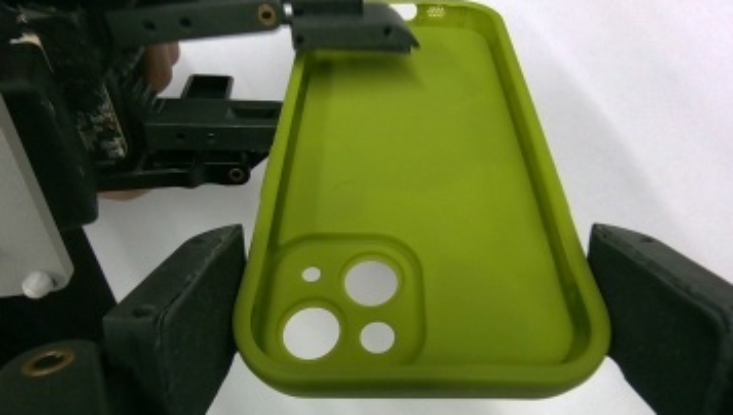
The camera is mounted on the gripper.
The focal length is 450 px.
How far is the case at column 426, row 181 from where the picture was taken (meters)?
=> 0.113 meters.
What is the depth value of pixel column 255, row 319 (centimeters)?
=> 8.3 centimeters.
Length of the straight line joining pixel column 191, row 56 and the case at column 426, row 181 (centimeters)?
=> 23.7 centimeters.
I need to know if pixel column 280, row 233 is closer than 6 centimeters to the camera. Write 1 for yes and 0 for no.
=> 0
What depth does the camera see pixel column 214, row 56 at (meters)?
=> 0.291 meters.
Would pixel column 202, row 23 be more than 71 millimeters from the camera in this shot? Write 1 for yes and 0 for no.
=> 1
